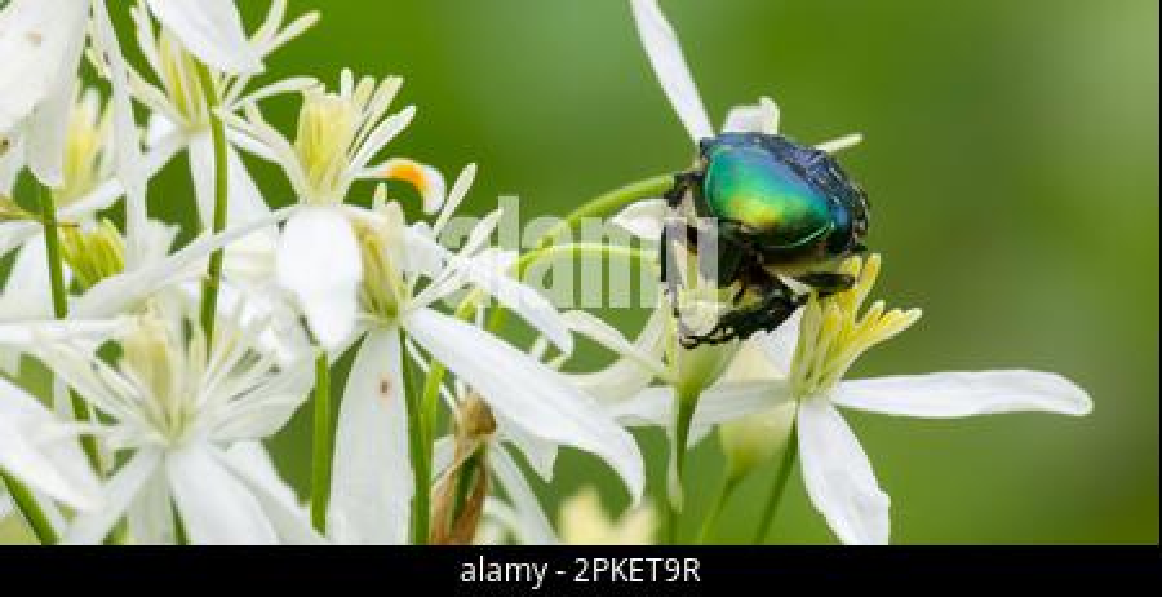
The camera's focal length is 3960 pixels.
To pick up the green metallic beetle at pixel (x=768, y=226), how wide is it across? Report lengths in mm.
roughly 11 mm
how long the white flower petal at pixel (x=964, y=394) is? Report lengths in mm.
roughly 15 mm
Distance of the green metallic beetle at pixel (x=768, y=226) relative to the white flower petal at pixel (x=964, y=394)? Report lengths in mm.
roughly 16 mm
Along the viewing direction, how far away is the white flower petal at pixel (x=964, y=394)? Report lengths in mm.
roughly 231 mm
